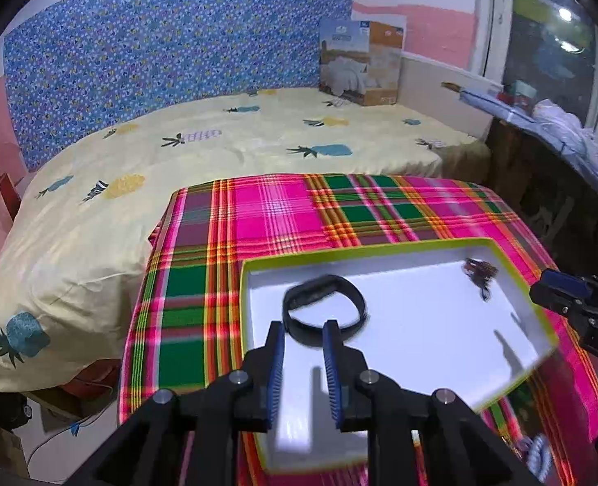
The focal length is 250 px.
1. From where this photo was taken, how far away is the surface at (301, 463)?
about 10.9 cm
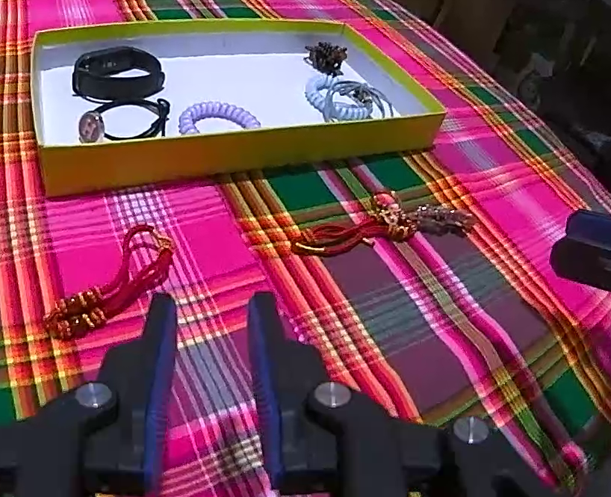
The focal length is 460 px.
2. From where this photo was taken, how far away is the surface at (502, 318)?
about 24.8 cm
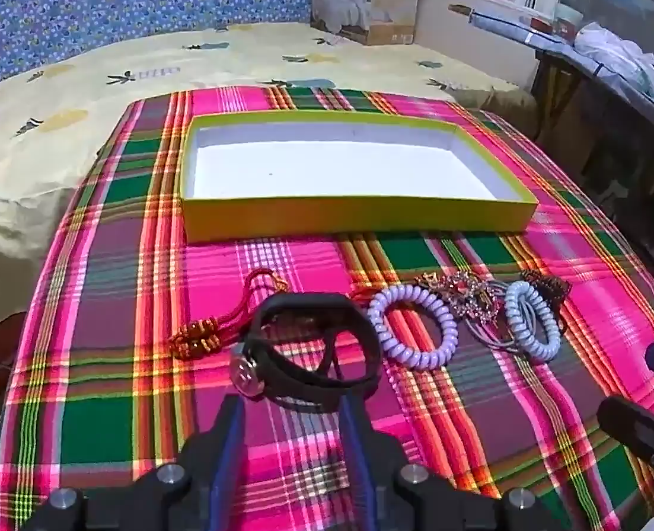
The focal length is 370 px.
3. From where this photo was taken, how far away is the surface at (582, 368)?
about 19.4 cm
